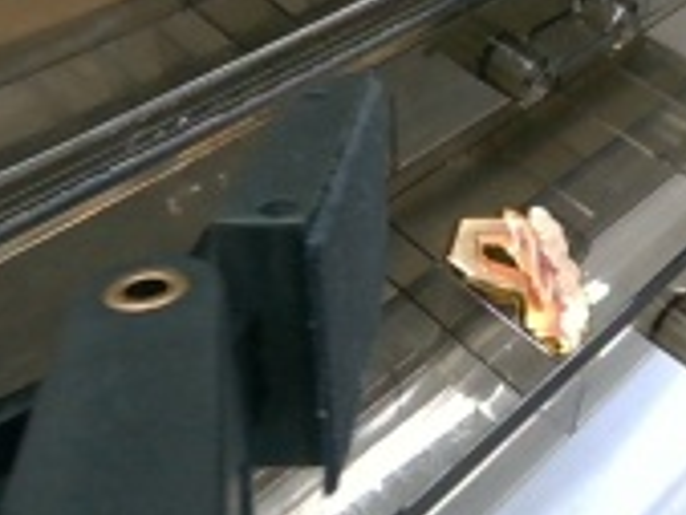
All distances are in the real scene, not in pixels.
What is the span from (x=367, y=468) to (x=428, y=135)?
82mm

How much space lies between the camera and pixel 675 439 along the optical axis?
20.0 centimetres

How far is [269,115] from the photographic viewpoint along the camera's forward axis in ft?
0.415

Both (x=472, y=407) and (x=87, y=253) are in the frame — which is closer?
(x=87, y=253)

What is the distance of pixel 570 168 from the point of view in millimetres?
195

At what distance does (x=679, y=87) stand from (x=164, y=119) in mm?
139

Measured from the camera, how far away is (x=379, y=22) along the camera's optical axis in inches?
5.44

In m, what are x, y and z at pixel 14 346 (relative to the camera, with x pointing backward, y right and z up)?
(-0.111, -0.037, -0.010)

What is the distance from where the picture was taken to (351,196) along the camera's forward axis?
87 millimetres

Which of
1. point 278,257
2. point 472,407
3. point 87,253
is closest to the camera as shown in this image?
point 278,257

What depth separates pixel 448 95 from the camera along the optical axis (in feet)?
0.509

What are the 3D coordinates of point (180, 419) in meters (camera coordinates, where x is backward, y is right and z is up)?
(-0.065, -0.011, -0.011)

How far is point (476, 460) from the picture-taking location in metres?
0.128

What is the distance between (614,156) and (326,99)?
120 mm

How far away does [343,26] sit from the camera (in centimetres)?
13.8

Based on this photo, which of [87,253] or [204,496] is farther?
[87,253]

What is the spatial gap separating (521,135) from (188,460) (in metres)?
0.140

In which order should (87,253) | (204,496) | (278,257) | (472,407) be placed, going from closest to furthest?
1. (204,496)
2. (278,257)
3. (87,253)
4. (472,407)

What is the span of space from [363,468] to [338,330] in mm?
125

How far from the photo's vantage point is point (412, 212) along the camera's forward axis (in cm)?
17.7

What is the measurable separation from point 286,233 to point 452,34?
79mm

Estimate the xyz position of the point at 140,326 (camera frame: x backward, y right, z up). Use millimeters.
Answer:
(-75, -16, -5)
